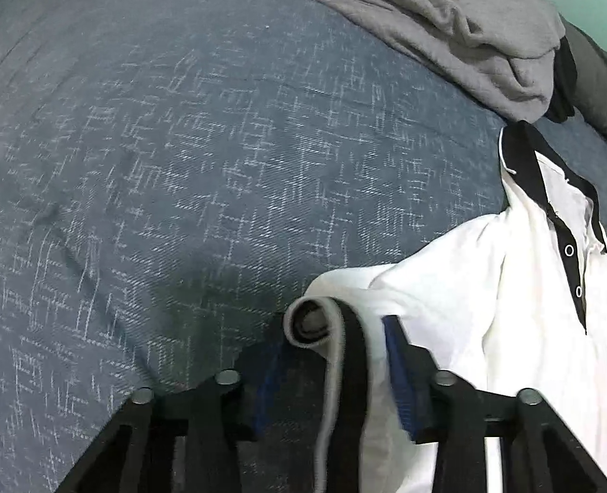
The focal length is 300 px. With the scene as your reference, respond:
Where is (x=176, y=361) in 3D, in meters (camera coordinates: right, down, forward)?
(-0.055, 0.048, 0.110)

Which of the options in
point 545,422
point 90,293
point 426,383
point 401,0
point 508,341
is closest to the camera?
point 545,422

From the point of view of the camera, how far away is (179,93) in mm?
156

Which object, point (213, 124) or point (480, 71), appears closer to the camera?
point (213, 124)

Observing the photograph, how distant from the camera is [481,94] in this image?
0.251m

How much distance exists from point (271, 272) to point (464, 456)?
10.8cm

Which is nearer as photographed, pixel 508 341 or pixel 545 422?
pixel 545 422

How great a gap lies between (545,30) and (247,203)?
51.7 cm

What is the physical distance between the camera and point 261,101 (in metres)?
0.168

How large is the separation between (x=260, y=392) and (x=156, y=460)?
0.036 metres

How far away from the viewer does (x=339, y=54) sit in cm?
20.8

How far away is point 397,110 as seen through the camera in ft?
0.654

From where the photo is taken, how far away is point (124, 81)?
15.0 centimetres

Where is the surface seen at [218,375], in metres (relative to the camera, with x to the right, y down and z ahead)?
(-0.026, 0.038, 0.079)

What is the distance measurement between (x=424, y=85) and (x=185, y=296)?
259mm

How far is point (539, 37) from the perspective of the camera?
24.5 cm

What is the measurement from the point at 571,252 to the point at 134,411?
31.2cm

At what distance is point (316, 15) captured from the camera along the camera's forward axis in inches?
8.97

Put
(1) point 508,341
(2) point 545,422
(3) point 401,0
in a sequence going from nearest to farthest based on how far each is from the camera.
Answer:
(2) point 545,422 < (1) point 508,341 < (3) point 401,0

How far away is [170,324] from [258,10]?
27.3cm

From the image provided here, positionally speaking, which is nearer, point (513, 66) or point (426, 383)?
point (426, 383)

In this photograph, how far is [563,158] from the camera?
292 mm

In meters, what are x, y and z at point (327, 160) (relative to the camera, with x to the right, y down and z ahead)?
(0.014, -0.049, 0.164)
